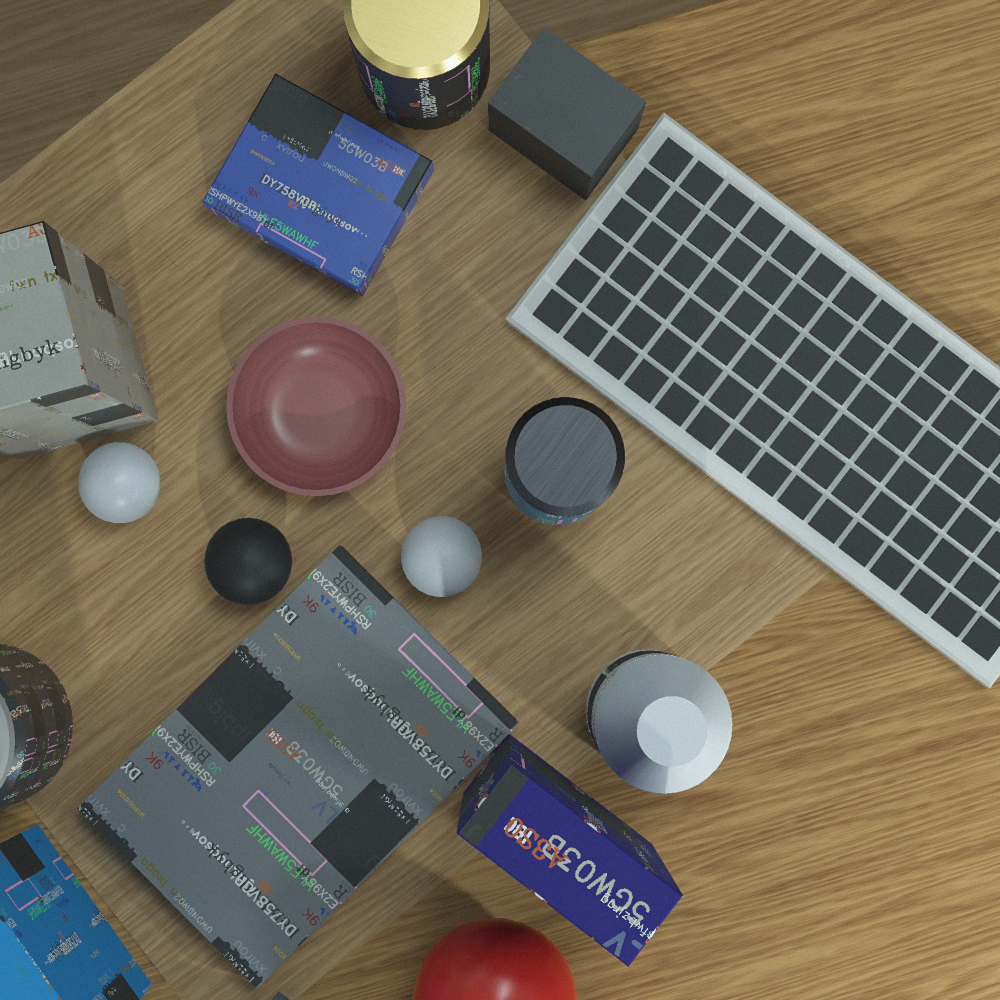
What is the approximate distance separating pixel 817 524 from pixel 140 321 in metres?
0.35

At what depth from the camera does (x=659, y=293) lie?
1108mm

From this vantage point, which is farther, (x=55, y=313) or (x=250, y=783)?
(x=250, y=783)

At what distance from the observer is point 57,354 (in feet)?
3.05

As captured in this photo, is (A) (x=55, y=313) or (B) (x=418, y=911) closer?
(A) (x=55, y=313)

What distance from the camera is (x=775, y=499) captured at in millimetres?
1107

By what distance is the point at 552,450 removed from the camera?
987mm

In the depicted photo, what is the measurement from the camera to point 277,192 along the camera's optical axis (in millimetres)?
1098

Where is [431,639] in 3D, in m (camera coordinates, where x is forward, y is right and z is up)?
(1.100, -0.034, -0.068)

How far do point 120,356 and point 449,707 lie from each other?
23.3 cm

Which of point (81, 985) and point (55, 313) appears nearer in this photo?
point (55, 313)

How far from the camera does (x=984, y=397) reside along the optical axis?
3.628ft

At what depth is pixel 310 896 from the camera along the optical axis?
43.09 inches

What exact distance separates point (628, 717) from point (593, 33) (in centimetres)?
89.4

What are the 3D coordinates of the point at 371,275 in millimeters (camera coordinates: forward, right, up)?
(1112, -64, 111)

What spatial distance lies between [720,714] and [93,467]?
0.33 meters

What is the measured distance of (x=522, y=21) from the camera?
174.9 centimetres

